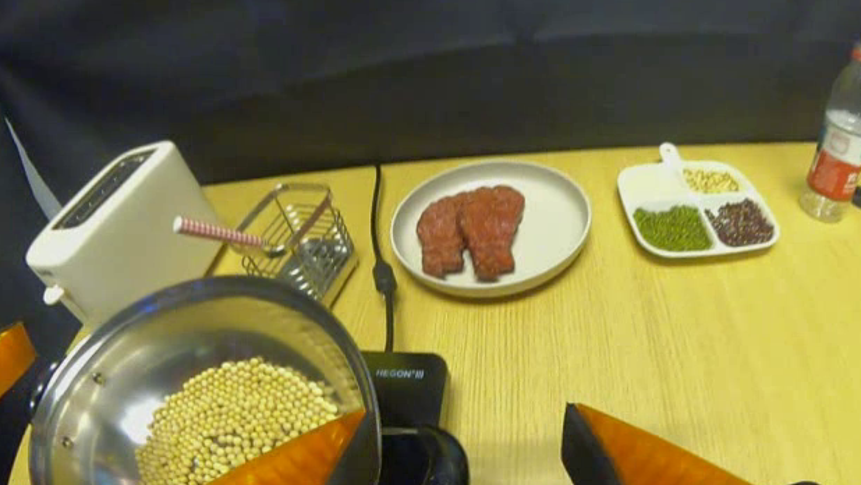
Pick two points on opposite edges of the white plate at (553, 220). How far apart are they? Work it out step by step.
True size: about 20.0 cm
Edge pixels: (390, 229), (588, 229)
Size in the image = 588 - 390 = 198 px
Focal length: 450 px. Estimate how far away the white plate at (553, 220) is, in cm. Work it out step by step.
Depth = focal length * true size / size in the image = 450 * 20.0 / 198 = 45.5 cm
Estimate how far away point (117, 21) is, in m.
0.420
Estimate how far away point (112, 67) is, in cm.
46.5
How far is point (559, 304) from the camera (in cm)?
37.2
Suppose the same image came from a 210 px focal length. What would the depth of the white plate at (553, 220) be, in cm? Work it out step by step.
Depth = focal length * true size / size in the image = 210 * 20.0 / 198 = 21.2 cm
